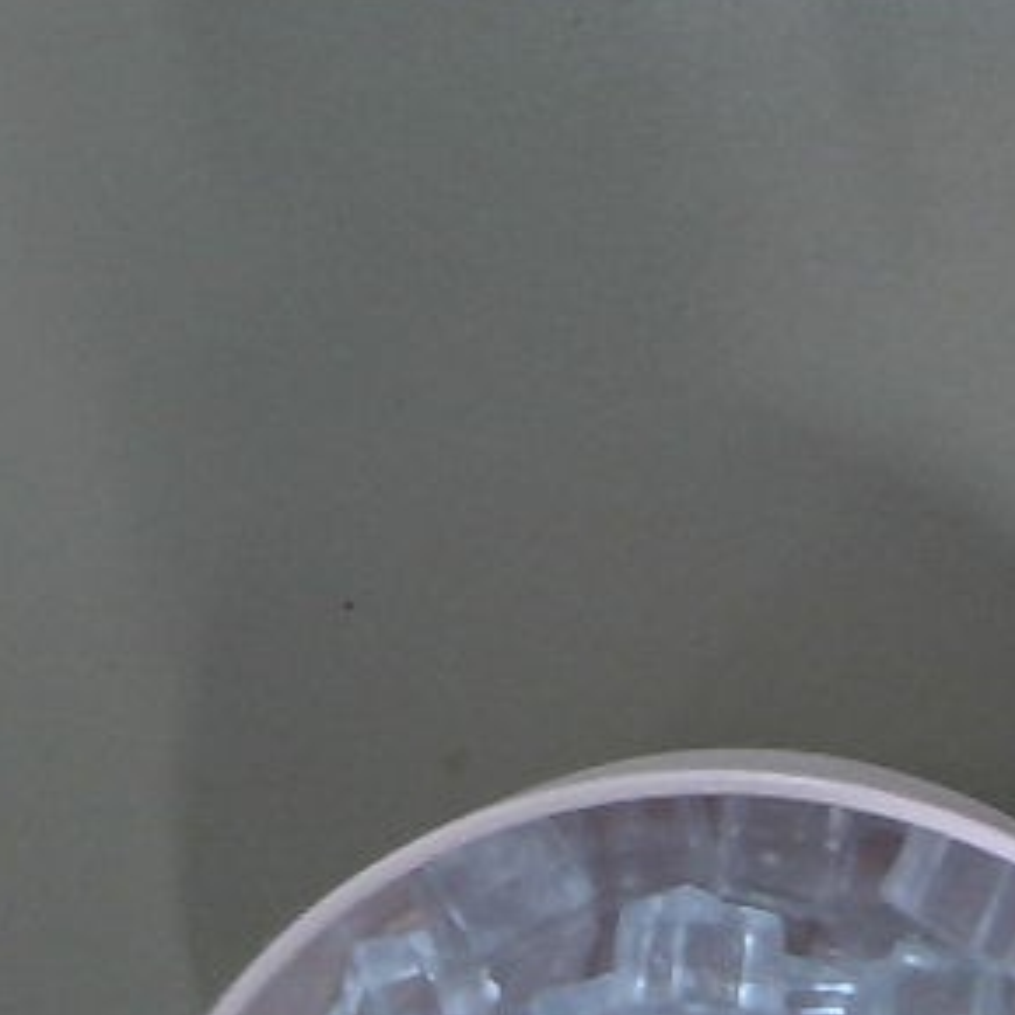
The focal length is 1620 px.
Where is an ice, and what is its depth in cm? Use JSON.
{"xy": [694, 957], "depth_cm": 27.8}
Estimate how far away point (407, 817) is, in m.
0.339
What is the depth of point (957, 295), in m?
0.323
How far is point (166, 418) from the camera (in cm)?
33.8
